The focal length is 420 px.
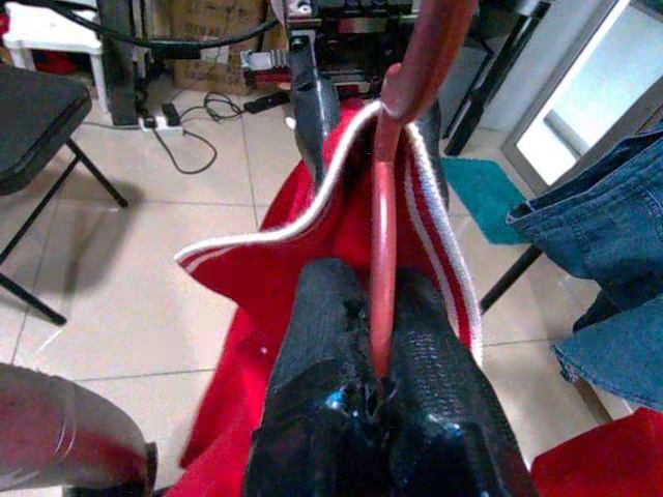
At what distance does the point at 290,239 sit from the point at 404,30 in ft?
0.383

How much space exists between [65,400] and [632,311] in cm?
56.2

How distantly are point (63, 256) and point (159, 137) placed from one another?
594 millimetres

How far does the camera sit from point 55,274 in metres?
1.002

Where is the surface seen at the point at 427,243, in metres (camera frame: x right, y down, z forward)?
(0.022, 0.000, 0.091)

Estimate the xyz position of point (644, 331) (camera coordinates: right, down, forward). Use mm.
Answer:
(329, 89, 424)

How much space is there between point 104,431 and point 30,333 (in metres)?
0.667

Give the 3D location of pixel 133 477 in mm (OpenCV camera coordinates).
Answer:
(-211, 254, 455)

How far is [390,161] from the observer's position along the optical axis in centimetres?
7.6

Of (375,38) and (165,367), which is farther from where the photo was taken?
(165,367)

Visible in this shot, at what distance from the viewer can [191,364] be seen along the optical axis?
927mm

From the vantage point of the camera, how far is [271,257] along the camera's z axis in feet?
0.353

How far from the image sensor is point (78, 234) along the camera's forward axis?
1.090 metres

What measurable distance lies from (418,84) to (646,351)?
49.6 cm

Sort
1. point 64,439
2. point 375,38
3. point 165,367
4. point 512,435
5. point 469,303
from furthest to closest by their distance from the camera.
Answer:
1. point 165,367
2. point 64,439
3. point 375,38
4. point 469,303
5. point 512,435

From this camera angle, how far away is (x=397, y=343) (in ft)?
0.205

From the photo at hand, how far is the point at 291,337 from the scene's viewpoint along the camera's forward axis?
0.065m

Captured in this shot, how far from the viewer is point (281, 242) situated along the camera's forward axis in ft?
0.328

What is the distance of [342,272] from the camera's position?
7.8 centimetres

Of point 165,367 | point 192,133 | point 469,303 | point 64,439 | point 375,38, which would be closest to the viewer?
point 469,303

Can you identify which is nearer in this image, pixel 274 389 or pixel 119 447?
pixel 274 389

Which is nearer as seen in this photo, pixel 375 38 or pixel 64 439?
pixel 375 38

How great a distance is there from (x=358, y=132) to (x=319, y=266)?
2.8 centimetres
